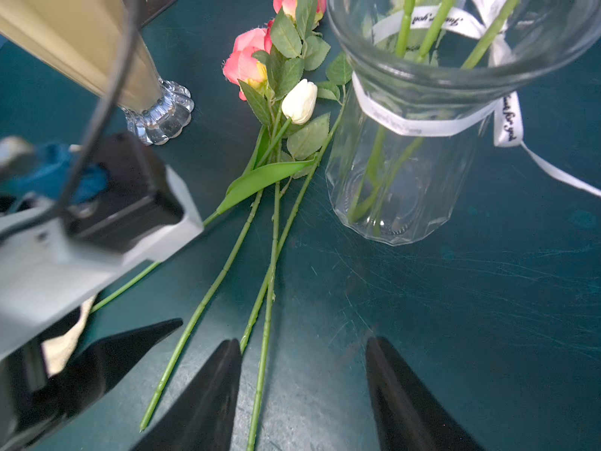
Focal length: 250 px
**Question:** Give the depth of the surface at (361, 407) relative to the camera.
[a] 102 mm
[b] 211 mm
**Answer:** b

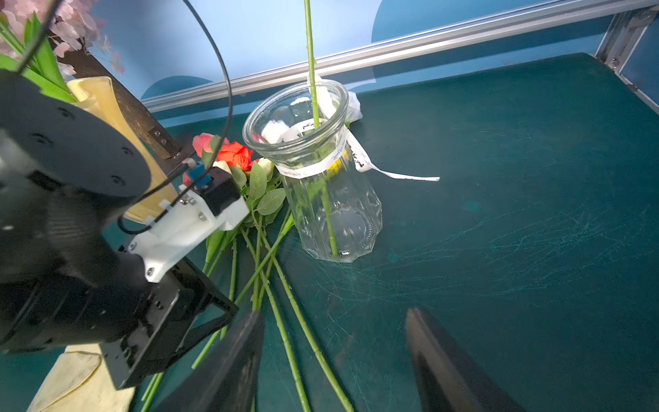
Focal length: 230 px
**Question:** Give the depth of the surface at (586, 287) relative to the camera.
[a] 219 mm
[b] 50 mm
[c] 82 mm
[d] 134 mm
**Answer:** a

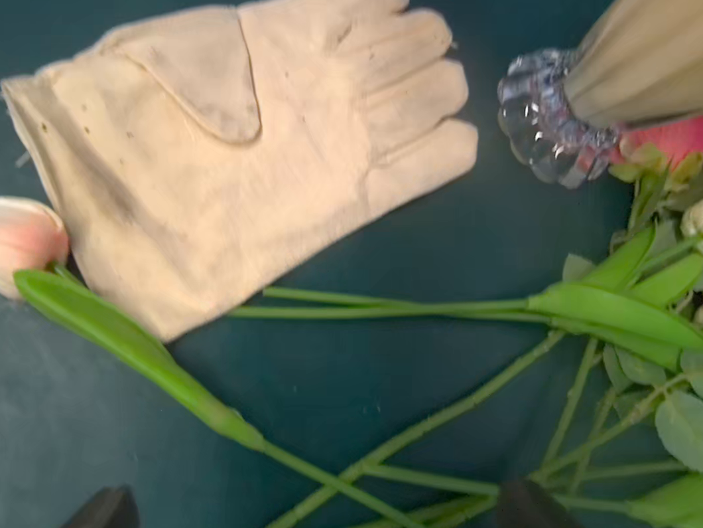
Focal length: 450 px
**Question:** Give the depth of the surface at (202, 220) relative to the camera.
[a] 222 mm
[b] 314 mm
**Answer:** a

